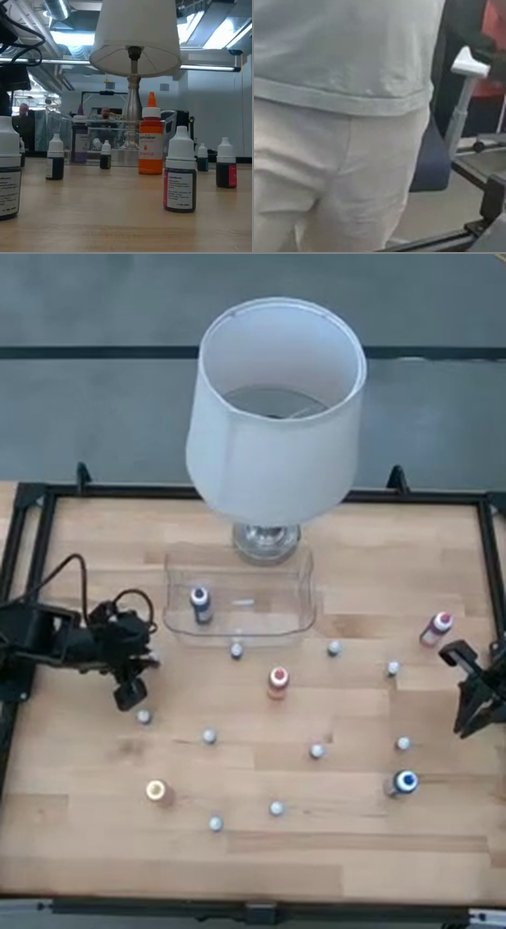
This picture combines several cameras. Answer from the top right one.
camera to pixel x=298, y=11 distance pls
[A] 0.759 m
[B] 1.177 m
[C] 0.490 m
C
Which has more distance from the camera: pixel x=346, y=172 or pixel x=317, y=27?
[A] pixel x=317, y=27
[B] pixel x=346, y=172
B
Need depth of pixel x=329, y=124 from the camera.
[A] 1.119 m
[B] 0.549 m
B
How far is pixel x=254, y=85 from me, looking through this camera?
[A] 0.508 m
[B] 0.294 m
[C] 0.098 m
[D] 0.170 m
A
